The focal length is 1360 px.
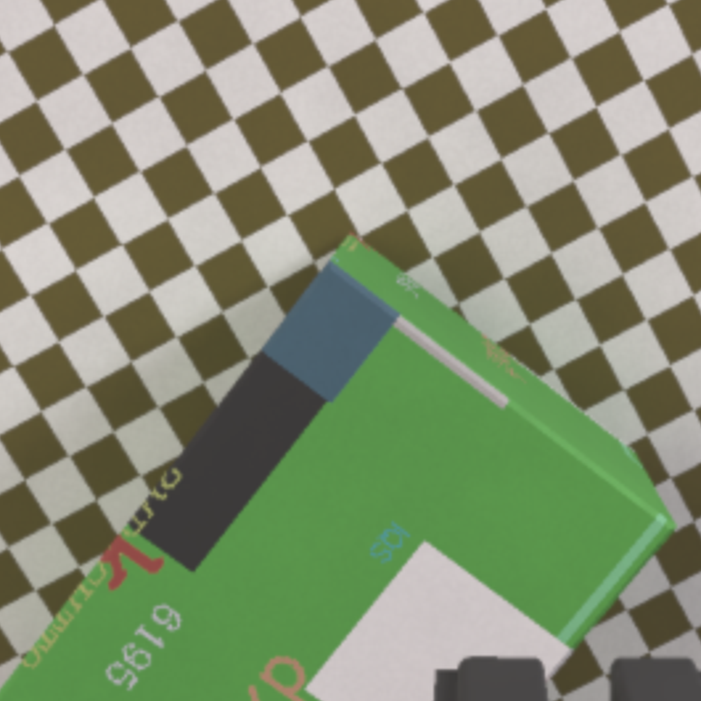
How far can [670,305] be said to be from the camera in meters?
0.213

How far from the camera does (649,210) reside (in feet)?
0.691

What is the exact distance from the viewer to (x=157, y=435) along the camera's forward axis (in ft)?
0.728

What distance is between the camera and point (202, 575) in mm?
179

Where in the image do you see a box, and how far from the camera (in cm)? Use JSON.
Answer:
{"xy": [302, 612], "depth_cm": 17.9}

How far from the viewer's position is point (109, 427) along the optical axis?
0.222m

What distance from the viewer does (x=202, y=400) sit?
22.0 centimetres

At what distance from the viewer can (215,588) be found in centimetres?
18.0
